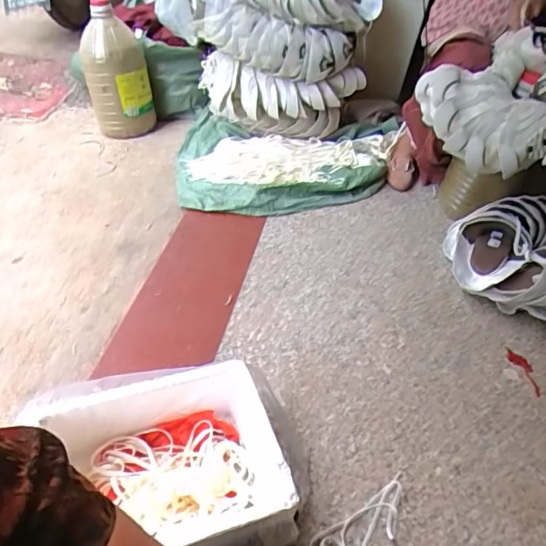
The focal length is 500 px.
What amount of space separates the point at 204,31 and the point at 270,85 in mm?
264

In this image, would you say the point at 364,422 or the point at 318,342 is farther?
the point at 318,342

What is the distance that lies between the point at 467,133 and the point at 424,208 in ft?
1.12

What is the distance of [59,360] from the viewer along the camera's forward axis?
1024 millimetres

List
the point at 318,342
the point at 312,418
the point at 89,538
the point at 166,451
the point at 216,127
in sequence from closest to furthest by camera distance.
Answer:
the point at 89,538, the point at 166,451, the point at 312,418, the point at 318,342, the point at 216,127

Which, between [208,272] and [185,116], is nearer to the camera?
[208,272]

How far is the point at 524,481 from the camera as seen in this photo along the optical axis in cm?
91.1

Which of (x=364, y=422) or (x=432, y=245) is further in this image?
(x=432, y=245)

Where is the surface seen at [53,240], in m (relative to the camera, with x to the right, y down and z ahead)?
(-0.596, -0.088, 1.354)

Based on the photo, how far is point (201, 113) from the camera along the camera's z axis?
1.64 metres

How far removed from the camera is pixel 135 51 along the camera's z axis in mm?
1810

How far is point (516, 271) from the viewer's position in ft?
3.89

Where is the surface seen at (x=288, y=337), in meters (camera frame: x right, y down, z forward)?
(0.034, 0.139, 1.085)

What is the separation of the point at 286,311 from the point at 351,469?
37.5 cm

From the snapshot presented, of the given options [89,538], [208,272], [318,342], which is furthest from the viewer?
[208,272]

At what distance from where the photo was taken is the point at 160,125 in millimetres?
1651

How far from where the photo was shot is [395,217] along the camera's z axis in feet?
4.60

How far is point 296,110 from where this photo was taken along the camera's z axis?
144.8 cm

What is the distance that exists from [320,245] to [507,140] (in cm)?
48.7

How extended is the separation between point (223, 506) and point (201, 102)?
1.23 meters

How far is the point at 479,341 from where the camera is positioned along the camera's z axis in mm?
1131

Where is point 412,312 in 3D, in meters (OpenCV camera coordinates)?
(0.327, 0.094, 1.170)

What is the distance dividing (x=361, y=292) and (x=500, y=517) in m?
0.54
